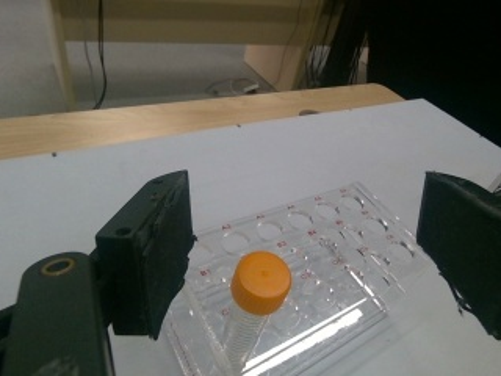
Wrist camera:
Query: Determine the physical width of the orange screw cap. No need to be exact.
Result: It measures about 2 centimeters.
